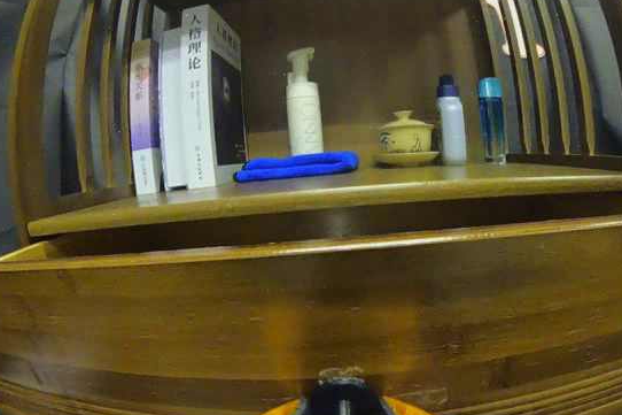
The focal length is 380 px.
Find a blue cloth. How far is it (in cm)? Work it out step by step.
Location: (296, 166)
Endpoints: (238, 171), (358, 159)
Span in pixels = √((358 − 238)² + (171 − 159)²) = 121 px
True span ≈ 14.4 cm
Depth = focal length × true span / span in pixels = 380 × 14.4 / 121 = 45.2 cm
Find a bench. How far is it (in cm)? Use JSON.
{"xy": [344, 193], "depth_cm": 24.0}
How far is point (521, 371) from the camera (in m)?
0.136
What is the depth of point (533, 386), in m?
0.138
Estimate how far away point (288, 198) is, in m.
0.241
